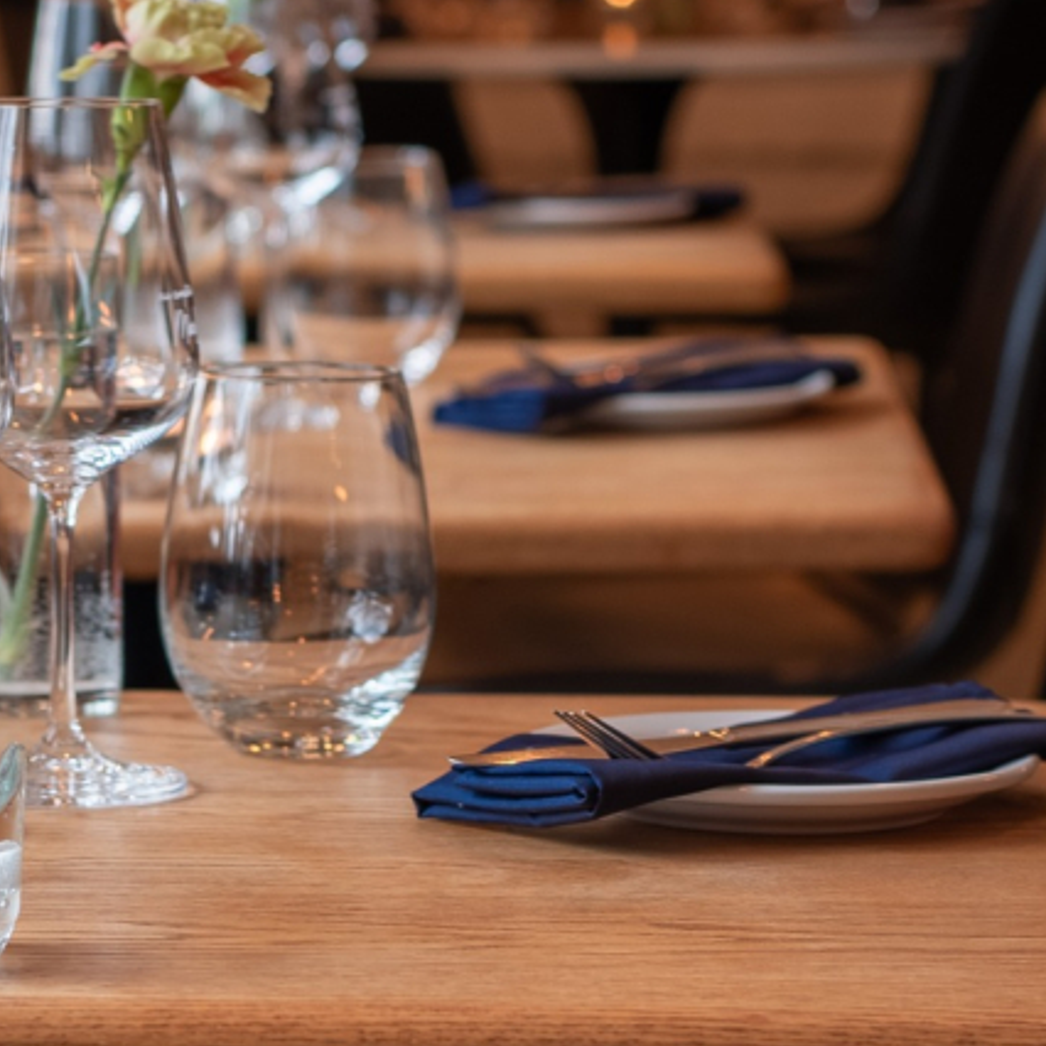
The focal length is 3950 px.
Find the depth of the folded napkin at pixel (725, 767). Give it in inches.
46.4in.

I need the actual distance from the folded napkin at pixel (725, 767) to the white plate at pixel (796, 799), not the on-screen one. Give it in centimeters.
2.3cm.

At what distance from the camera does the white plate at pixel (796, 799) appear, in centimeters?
117.8cm.

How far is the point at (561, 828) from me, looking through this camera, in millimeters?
1202mm.

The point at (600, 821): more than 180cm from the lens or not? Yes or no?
No.

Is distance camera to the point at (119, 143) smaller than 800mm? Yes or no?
No.

